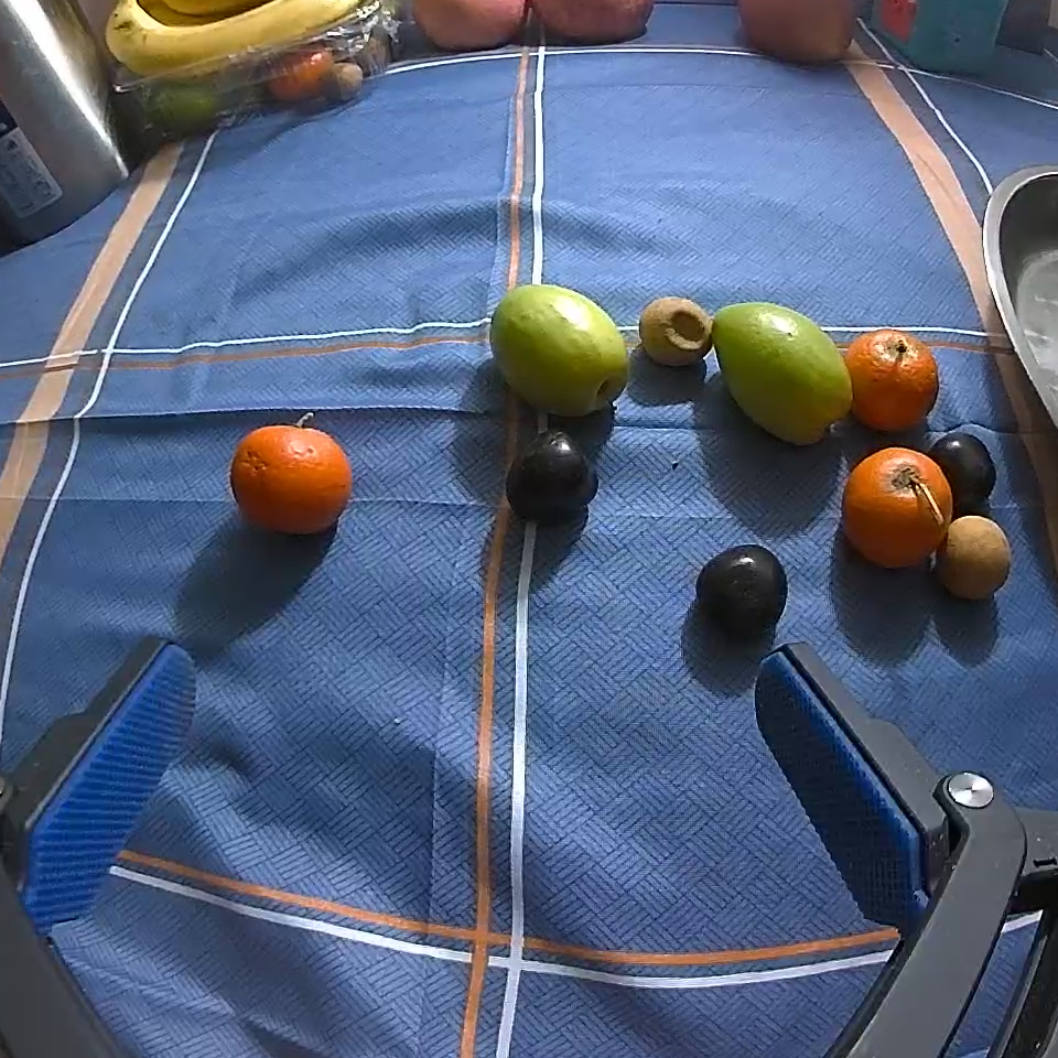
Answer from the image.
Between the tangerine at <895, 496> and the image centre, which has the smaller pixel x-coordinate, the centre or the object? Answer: The centre
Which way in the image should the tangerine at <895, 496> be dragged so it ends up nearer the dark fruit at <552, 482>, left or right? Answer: Left
